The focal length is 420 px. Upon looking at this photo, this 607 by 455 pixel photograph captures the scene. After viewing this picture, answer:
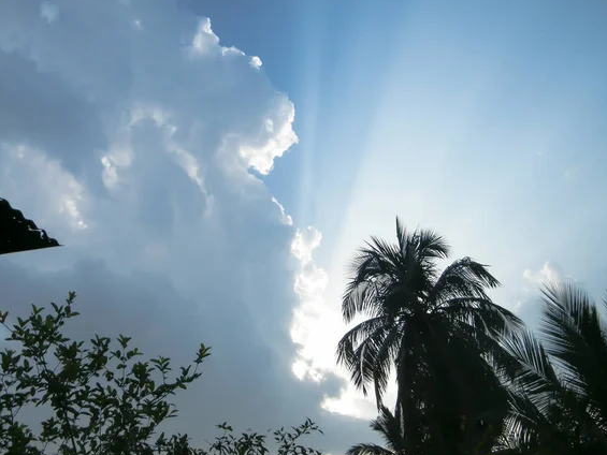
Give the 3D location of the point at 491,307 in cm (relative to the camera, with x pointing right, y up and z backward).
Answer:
(609, -261, -1362)

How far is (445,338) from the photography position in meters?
13.1

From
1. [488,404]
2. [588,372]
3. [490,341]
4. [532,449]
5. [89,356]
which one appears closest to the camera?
[89,356]

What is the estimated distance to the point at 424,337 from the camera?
44.6ft

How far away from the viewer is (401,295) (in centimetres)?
1365

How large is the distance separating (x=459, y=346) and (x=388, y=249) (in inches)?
178

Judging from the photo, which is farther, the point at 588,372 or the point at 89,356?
the point at 588,372

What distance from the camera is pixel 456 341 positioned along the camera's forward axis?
12.8 meters

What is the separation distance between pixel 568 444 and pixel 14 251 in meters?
8.75

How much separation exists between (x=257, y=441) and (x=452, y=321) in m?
7.62

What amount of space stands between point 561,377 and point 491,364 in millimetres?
4068

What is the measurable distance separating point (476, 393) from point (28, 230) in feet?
36.7

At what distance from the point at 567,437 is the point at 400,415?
6593 mm

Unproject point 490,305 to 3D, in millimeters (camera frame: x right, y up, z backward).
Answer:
(6061, -2540, -13629)

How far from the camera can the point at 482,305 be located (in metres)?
13.7

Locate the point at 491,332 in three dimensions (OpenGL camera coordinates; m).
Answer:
(6.01, -3.36, -13.44)

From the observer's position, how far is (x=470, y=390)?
1159 cm

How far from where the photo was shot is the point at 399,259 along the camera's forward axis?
51.5 ft

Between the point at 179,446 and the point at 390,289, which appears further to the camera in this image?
the point at 390,289

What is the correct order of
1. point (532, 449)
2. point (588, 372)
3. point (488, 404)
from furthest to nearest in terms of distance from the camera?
point (488, 404)
point (588, 372)
point (532, 449)

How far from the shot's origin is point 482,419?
963 centimetres

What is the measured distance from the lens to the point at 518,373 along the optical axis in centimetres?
901

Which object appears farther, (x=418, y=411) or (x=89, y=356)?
(x=418, y=411)
